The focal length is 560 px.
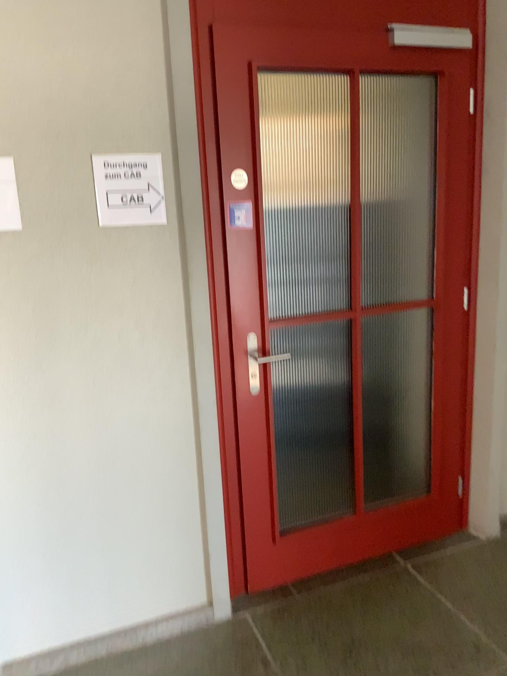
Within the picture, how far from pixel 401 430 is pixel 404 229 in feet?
3.11

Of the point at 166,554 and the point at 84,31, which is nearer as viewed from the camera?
the point at 84,31

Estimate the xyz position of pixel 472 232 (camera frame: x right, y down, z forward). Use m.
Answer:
(0.91, -0.41, 2.33)

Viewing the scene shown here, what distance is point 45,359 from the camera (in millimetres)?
1777

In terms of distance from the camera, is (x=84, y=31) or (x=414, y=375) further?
(x=414, y=375)

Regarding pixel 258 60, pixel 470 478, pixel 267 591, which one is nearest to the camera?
pixel 258 60

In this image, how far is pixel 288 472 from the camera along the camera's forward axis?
2.27m

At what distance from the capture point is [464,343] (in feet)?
8.02

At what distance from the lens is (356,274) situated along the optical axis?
2.21 m

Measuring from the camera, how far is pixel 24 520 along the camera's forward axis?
1.85 metres

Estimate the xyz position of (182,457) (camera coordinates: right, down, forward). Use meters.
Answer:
(-0.25, 0.45, 2.02)

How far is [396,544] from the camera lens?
250 cm

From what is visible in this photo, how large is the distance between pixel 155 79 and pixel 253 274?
711 mm

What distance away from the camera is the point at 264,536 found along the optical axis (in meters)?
2.26

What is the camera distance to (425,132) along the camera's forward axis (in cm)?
227

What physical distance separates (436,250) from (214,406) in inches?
46.7

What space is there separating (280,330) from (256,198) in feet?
1.63

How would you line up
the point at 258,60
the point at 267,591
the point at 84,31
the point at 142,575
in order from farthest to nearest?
the point at 267,591 > the point at 142,575 > the point at 258,60 > the point at 84,31

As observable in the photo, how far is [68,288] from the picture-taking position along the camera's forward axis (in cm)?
176

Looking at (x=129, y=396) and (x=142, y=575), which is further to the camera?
(x=142, y=575)

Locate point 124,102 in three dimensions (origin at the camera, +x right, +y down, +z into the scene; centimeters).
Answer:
(-39, -70, 172)

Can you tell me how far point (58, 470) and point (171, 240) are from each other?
0.85 m

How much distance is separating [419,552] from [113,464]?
56.3 inches
